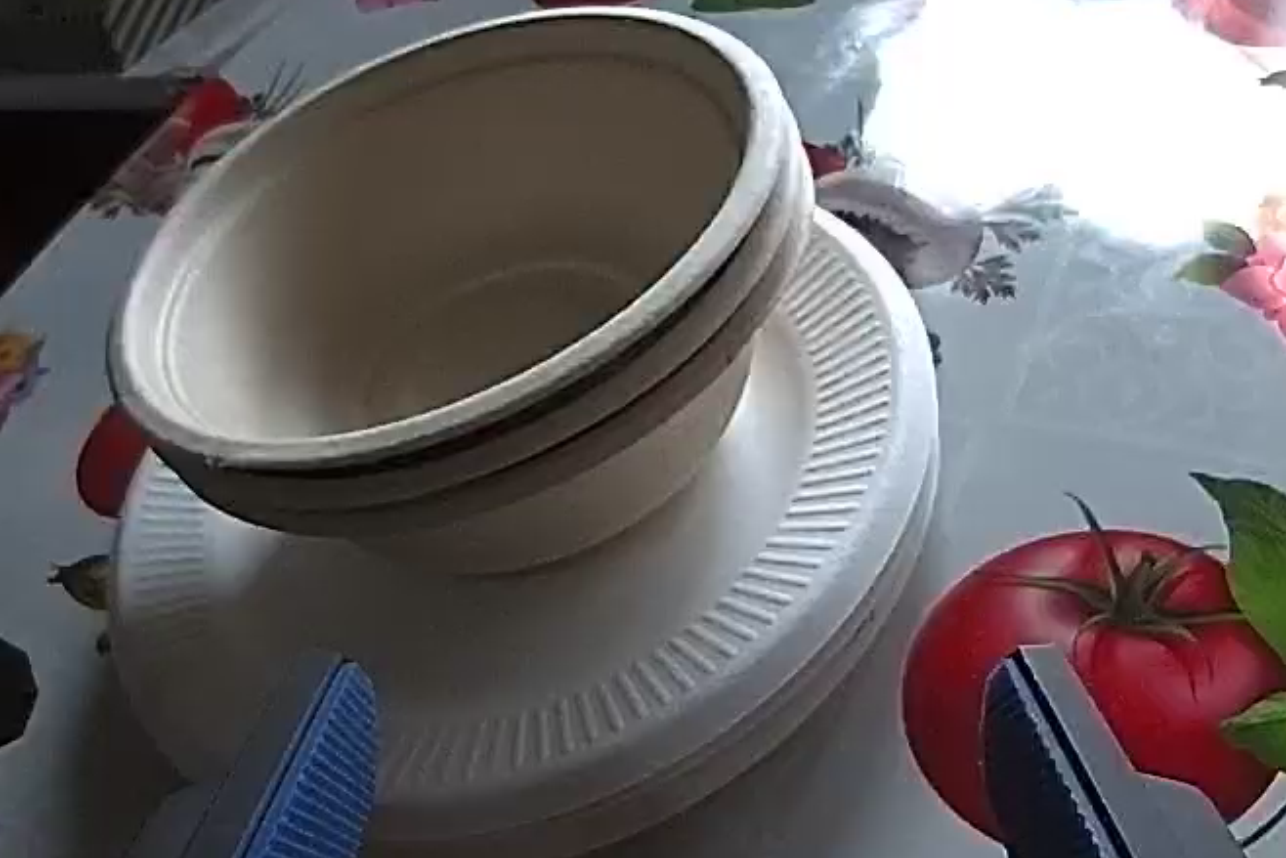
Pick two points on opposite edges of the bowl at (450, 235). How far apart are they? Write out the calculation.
Actual span ≈ 12.6 cm
Edges: (118, 396), (773, 81)
Apparent span = sqrt((773 - 118)^2 + (396 - 81)^2) = 727 px
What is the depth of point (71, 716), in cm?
24.4
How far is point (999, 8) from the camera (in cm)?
36.6
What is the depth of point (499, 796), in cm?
17.5
